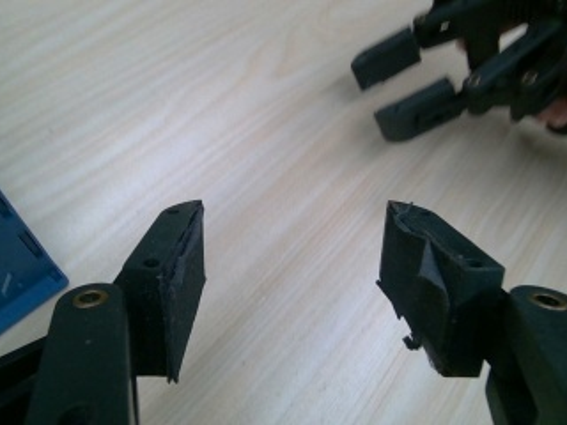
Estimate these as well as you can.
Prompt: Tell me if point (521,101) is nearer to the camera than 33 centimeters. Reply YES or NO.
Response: YES

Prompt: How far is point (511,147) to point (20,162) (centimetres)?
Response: approx. 32.0 centimeters

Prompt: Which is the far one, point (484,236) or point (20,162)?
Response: point (484,236)

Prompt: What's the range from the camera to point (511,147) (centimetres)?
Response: approx. 29.0 centimeters

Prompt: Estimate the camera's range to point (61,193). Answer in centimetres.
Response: approx. 18.8 centimeters

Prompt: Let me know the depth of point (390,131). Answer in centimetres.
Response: approx. 21.3 centimeters

